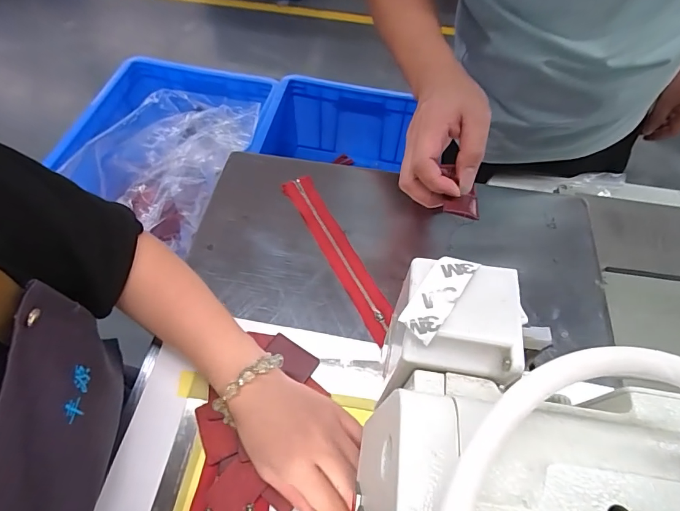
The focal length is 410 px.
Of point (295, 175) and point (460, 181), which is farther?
point (295, 175)

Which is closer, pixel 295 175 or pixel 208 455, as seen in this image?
pixel 208 455

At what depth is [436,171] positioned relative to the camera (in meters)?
0.35

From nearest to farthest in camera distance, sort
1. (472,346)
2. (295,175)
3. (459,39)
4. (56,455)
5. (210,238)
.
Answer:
1. (472,346)
2. (56,455)
3. (210,238)
4. (295,175)
5. (459,39)

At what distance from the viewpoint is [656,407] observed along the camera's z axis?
0.497ft

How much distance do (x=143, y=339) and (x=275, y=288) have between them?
0.14 metres

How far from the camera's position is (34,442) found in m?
0.24

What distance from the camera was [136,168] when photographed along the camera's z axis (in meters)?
0.83

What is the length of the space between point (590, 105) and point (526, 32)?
0.13 m

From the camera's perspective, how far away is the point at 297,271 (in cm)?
45.2

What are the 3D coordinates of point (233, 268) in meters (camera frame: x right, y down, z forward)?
(-0.119, 0.015, 0.454)

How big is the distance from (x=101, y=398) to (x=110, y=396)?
0.048 feet

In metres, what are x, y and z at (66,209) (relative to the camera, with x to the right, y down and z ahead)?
(-0.196, -0.033, 0.292)

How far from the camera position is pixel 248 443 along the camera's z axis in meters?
0.31

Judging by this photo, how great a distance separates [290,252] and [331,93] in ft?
1.86

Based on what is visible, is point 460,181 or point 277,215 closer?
point 460,181

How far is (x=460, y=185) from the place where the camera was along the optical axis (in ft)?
1.21

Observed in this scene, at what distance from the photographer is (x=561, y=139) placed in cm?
57.8

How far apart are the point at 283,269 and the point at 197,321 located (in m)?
0.13

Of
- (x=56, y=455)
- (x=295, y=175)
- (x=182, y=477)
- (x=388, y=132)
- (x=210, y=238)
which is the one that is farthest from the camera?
(x=388, y=132)

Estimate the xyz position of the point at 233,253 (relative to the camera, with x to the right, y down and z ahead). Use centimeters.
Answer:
(-12.1, -0.2, 46.3)

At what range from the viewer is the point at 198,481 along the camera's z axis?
344 millimetres

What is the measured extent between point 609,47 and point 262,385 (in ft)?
1.63
